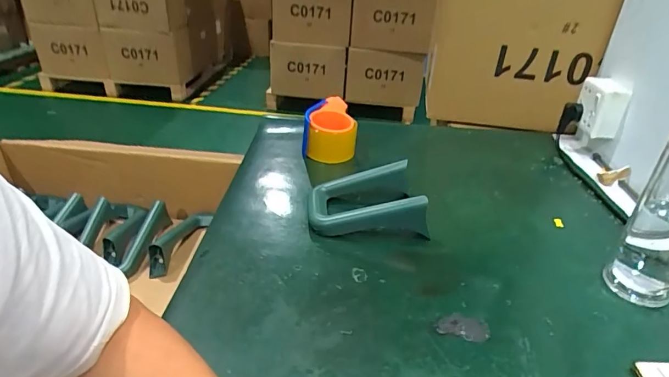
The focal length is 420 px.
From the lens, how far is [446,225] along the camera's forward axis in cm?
62.1

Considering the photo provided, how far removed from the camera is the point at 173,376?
0.314 m

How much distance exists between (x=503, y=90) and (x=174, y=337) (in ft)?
2.712

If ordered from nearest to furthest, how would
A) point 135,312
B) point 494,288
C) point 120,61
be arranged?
point 135,312, point 494,288, point 120,61

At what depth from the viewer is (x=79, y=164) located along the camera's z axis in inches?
29.41

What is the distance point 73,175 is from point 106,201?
7.4 cm

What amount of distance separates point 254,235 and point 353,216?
13.8 cm

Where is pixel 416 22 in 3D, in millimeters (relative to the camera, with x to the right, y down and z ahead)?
(479, -970, 2435)

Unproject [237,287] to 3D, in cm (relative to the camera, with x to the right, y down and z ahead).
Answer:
(-11.1, 11.2, 47.6)

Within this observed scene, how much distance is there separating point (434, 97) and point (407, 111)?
1697mm

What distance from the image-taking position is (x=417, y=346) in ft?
1.363

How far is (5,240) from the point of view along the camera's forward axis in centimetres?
23.7

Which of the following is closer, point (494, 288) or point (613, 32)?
point (494, 288)

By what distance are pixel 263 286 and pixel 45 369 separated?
227mm

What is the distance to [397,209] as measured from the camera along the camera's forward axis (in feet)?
1.784

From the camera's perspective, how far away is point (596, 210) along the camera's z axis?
0.631 meters

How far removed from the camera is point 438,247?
571mm

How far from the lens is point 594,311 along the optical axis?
1.520ft

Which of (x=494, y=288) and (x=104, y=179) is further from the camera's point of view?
(x=104, y=179)

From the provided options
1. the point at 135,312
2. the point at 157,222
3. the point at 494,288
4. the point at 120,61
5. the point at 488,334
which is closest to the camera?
the point at 135,312

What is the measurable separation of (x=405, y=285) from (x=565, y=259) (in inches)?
8.91

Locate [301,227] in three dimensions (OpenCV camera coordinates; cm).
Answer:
(-4.5, 5.5, 58.0)

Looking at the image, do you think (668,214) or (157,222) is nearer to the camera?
(668,214)
